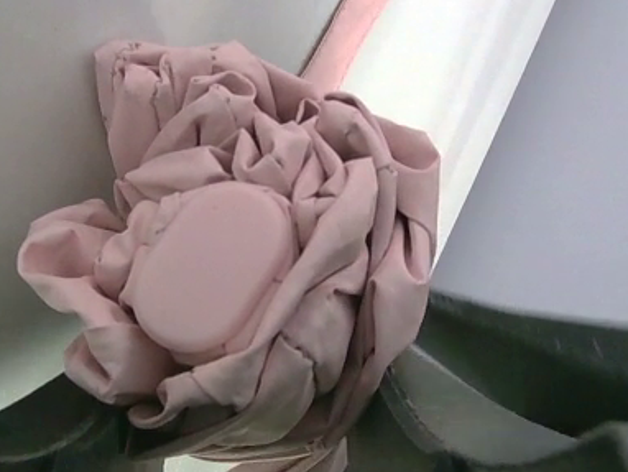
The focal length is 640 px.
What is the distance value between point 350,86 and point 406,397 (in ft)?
0.496

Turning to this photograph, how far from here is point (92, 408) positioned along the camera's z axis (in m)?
0.094

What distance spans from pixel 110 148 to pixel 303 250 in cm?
4.3

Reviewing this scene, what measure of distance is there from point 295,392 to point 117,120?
0.187ft

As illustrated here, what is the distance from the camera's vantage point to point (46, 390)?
0.317 feet

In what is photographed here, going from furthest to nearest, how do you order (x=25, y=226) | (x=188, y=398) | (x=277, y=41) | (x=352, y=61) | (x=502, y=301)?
(x=502, y=301) > (x=352, y=61) > (x=277, y=41) > (x=25, y=226) > (x=188, y=398)

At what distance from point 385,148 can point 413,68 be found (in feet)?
0.635

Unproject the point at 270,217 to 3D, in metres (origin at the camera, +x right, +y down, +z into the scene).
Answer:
(-0.007, -0.003, 0.096)

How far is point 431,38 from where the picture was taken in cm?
29.6

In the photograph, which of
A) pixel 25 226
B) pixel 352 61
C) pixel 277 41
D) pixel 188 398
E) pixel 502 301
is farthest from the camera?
pixel 502 301

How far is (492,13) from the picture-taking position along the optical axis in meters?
0.397

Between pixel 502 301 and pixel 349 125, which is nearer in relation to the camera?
pixel 349 125

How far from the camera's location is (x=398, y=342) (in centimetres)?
10.7

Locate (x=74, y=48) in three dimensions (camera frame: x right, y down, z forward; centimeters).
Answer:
(-4.0, -3.1, 10.3)

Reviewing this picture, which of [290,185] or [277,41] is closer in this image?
[290,185]

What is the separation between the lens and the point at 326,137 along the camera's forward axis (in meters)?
0.112

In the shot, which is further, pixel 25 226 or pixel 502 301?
pixel 502 301

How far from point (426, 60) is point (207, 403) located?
25.4 cm

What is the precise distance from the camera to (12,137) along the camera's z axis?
3.89 inches

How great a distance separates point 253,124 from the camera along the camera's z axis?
108 millimetres

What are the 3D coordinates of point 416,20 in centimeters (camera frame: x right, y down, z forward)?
(4.2, -8.9, 26.6)

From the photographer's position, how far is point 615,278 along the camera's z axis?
70.3 cm
